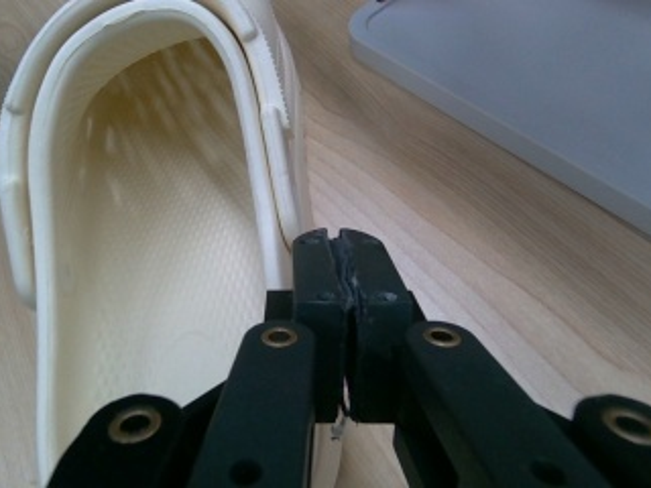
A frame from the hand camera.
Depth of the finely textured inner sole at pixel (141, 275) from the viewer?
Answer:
178 mm
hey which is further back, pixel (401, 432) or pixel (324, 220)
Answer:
pixel (324, 220)
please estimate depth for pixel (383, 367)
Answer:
78 mm
